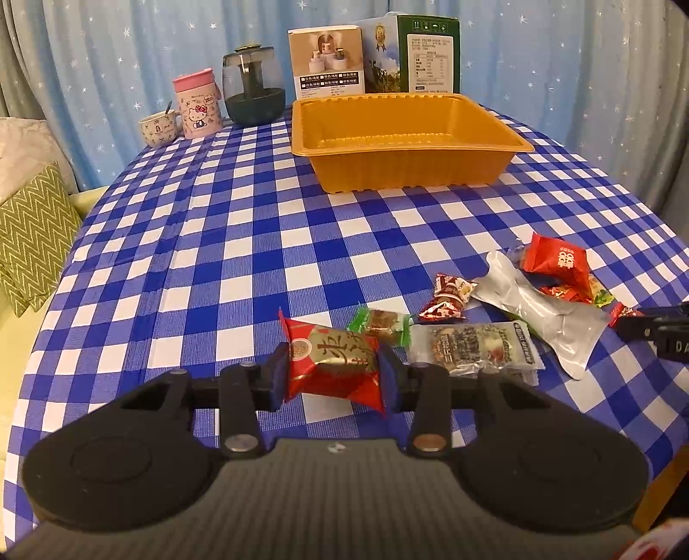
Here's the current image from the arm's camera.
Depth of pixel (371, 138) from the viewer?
457 mm
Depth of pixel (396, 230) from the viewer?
298 mm
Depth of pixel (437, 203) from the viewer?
328 mm
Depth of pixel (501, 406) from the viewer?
69 mm
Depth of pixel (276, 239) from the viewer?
301 mm
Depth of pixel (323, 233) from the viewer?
302 mm
